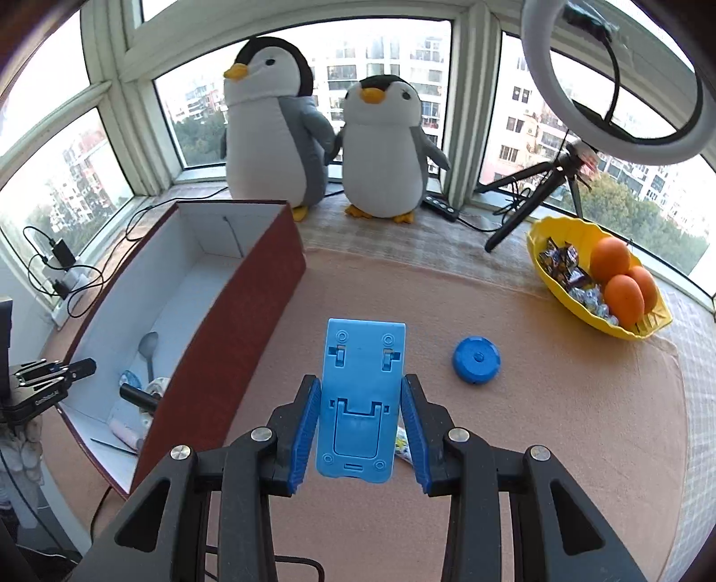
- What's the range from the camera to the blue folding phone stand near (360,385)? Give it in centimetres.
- Looks like 12.0 cm.
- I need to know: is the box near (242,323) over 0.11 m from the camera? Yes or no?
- Yes
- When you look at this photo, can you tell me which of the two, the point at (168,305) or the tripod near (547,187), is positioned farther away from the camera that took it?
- The point at (168,305).
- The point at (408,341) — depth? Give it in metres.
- The point at (408,341) sits about 0.284 m away.
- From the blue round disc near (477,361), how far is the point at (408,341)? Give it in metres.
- They're about 0.074 m apart.
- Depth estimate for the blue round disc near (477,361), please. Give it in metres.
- It's 0.252 m away.
